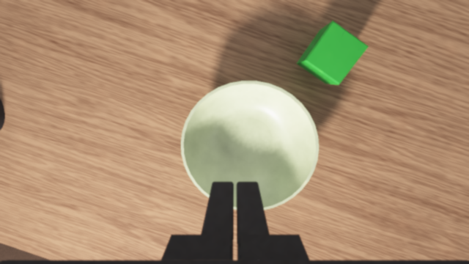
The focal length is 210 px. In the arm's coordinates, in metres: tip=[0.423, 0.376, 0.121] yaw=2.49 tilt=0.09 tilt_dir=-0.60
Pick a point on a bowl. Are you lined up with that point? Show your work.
Bowl: pixel (250, 141)
Spot straight below the gripper: (244, 137)
Gap right in the picture ≈ 0.009 m
Gap up in the picture ≈ -0.003 m
Picture right, in the arm's axes = (cos(yaw), sin(yaw)) = (cos(2.49), sin(2.49)) = (-0.795, 0.606)
Picture up, in the arm's axes = (-sin(yaw), cos(yaw)) = (-0.606, -0.795)
Move = gap right × picture right + gap up × picture up = 0.009 × (-0.795, 0.606) + (-0.003) × (-0.606, -0.795) = (-0.005, 0.008) m
Goal = tip + move = (0.423, 0.376) + (-0.005, 0.008) = (0.418, 0.384) m
Length of the move = √((-0.005)² + 0.008²) = 0.009 m
Lined up (within 0.02 m)? 0.009 < 0.02, so yes
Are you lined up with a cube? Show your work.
Cube: pixel (332, 53)
Spot straight below the gripper: (244, 137)
Gap right in the picture ≈ 0.082 m
Gap up in the picture ≈ 0.094 m
Picture right, in the arm's axes = (cos(yaw), sin(yaw)) = (cos(2.49), sin(2.49)) = (-0.795, 0.606)
Picture up, in the arm's axes = (-sin(yaw), cos(yaw)) = (-0.606, -0.795)
Move = gap right × picture right + gap up × picture up = 0.082 × (-0.795, 0.606) + 0.094 × (-0.606, -0.795) = (-0.122, -0.025) m
Goal = tip + move = (0.423, 0.376) + (-0.122, -0.025) = (0.301, 0.351) m
Length of the move = √((-0.122)² + (-0.025)²) = 0.125 m
Lined up (within 0.02 m)? 0.125 ≥ 0.02, so no
